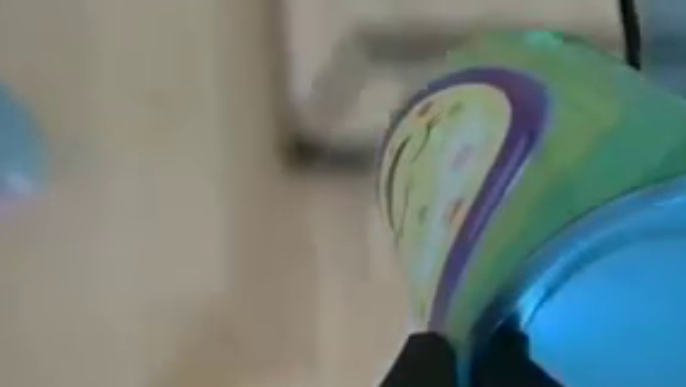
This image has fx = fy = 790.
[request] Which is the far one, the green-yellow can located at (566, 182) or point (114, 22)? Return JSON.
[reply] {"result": "point (114, 22)"}
